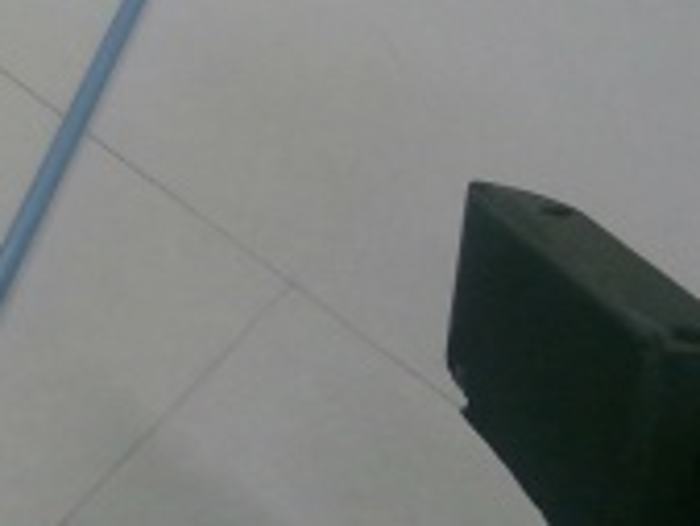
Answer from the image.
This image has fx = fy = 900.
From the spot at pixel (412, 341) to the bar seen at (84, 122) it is 86 mm.
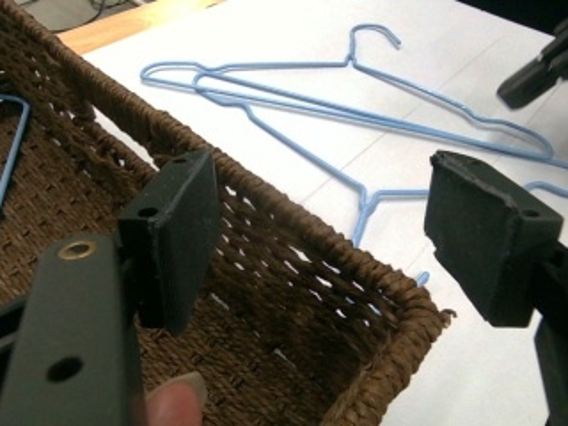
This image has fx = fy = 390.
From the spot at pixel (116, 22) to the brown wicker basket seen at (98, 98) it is 356 mm.
